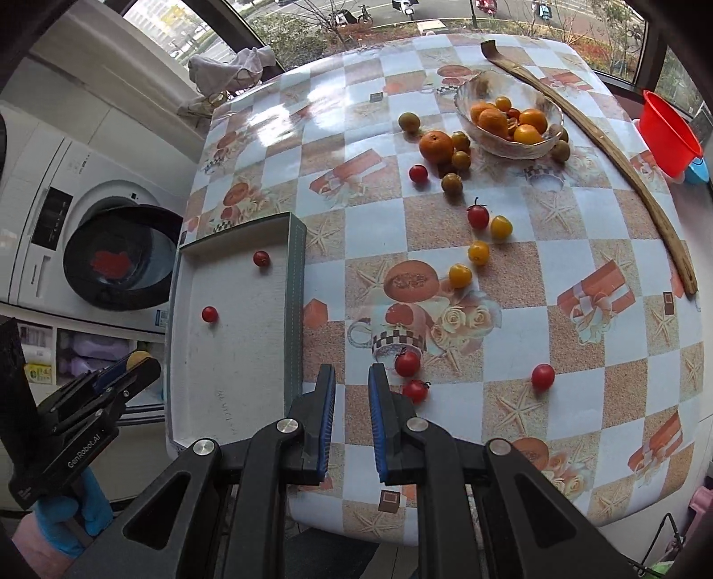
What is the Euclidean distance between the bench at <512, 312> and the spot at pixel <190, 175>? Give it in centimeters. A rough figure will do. 159 cm
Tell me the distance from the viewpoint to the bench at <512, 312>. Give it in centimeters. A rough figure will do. 22 cm
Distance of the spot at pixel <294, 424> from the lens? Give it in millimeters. 77 mm
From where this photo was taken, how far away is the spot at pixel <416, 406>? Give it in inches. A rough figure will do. 9 in
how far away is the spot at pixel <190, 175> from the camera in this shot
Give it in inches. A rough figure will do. 47 in
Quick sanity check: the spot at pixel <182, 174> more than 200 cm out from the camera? no
